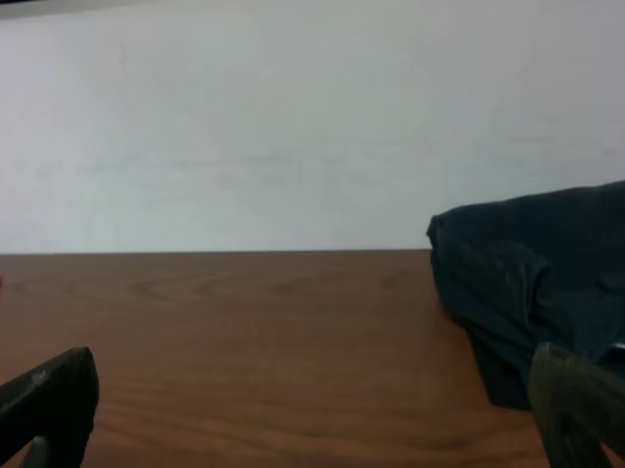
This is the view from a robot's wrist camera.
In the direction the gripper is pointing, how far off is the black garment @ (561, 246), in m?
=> 0.320m
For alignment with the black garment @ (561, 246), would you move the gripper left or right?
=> right
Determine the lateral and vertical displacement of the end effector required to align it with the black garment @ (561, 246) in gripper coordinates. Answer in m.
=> 0.252m to the right, 0.133m down
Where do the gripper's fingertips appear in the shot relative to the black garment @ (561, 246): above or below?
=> below
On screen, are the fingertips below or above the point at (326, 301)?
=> below
